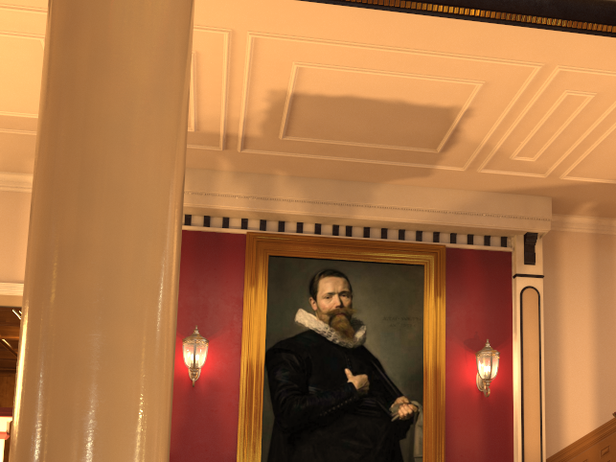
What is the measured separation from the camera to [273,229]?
34.9ft

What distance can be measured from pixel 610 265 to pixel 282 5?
20.7ft

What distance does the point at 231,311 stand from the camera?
10.2 m

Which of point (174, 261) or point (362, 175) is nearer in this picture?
point (174, 261)

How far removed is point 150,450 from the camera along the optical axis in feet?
5.97

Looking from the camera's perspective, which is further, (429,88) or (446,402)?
(446,402)

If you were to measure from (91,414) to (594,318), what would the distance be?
10201mm

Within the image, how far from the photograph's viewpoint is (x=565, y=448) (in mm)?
10327

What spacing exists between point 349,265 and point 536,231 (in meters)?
2.44

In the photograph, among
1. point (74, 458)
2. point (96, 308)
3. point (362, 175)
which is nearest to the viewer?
point (74, 458)

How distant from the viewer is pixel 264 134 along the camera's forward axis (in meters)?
9.43

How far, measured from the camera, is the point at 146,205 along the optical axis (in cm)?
197

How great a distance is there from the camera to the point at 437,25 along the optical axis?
7.42 m

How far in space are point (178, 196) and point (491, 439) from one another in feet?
28.8

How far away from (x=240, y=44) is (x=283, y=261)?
3311 mm

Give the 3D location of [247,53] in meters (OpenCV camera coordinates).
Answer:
(-0.55, -1.54, 7.90)

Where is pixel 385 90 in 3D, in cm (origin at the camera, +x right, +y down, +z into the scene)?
(74, -133, 846)

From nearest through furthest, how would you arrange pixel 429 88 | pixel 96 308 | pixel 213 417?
pixel 96 308
pixel 429 88
pixel 213 417

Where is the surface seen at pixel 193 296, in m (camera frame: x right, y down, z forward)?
(-1.37, 0.80, 10.19)

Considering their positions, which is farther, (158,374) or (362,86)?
(362,86)

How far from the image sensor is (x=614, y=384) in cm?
1070

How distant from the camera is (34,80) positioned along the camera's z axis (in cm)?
853

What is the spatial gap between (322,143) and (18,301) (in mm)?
4187
